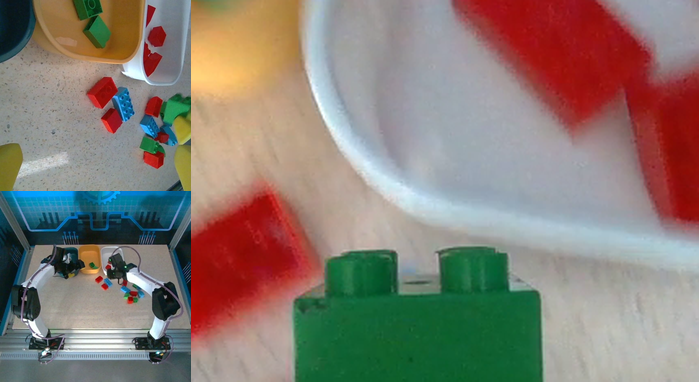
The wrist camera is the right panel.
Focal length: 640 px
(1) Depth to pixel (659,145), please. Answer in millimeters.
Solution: 190 mm
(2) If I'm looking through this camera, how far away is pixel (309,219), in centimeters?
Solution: 21.8 cm
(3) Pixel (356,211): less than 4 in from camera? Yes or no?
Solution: No
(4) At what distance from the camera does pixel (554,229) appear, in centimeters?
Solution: 14.6 cm
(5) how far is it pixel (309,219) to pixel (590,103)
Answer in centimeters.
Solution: 10.0 cm
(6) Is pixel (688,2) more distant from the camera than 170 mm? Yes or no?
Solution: Yes
